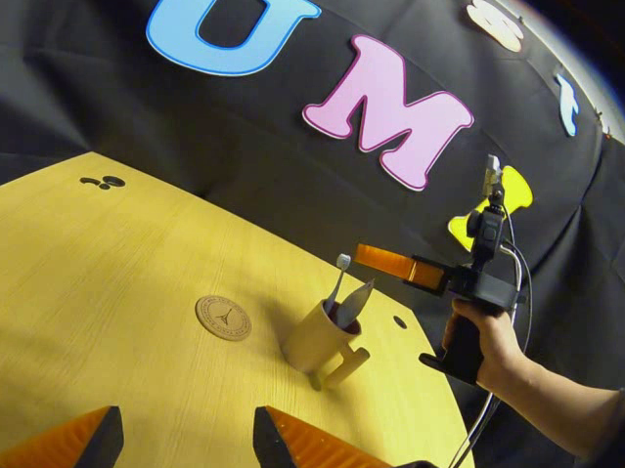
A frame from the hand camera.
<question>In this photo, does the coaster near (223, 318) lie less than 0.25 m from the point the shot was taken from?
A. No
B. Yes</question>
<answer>A</answer>
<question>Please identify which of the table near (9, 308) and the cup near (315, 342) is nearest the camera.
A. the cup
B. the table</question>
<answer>B</answer>
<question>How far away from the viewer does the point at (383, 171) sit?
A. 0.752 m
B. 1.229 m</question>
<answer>A</answer>
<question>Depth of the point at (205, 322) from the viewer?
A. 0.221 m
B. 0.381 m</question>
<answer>B</answer>
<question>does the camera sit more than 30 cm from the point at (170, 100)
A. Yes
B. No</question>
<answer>A</answer>
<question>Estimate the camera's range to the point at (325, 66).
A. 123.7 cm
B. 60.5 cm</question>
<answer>B</answer>
